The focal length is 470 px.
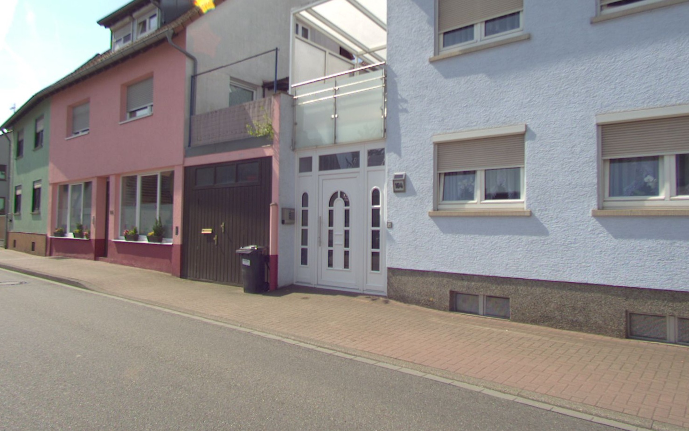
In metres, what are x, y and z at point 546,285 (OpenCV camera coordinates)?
(2.86, 0.96, 6.76)

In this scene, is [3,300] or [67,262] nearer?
[3,300]

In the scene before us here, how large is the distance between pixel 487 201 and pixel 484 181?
1.03 feet

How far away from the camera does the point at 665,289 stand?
5929 mm

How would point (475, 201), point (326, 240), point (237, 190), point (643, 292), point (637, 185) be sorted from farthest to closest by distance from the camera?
point (237, 190), point (326, 240), point (475, 201), point (637, 185), point (643, 292)

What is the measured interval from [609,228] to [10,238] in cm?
2566

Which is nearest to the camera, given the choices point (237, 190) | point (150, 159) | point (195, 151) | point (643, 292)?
point (643, 292)

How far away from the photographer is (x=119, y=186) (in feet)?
46.1

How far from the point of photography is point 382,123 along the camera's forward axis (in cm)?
853

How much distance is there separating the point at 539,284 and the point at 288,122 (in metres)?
5.64

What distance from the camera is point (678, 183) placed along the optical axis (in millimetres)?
5986

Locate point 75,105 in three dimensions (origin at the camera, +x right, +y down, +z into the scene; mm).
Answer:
(-9811, -3871, 16471)

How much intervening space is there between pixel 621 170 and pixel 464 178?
229cm

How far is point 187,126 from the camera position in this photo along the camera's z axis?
1162 cm

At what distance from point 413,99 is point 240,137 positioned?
4.10 metres

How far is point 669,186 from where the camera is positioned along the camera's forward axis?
628 centimetres

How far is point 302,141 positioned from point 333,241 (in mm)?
2193

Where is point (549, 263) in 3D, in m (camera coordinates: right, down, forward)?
(2.90, 0.65, 6.74)

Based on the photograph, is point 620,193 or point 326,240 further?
point 326,240

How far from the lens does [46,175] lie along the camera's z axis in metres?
17.8

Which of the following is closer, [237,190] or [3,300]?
[3,300]

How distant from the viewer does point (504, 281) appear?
713 cm

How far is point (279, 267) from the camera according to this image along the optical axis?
31.1 feet
